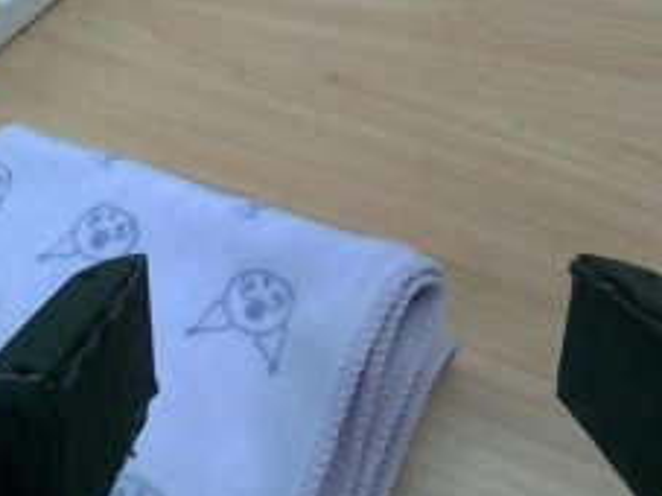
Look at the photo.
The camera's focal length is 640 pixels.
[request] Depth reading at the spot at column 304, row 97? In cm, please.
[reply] about 25.4 cm
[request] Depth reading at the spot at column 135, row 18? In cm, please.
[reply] about 29.7 cm
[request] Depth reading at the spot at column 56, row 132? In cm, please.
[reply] about 25.4 cm
